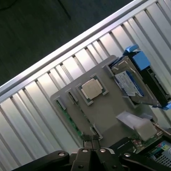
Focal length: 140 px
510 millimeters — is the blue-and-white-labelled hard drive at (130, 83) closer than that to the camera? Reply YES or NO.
YES.

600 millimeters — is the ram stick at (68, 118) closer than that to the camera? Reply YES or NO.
YES.

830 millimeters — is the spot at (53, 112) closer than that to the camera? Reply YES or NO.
YES.

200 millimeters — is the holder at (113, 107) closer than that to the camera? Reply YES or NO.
NO.

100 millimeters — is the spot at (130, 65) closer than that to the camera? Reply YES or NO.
NO.

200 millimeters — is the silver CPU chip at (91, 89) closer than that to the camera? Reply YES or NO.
NO.

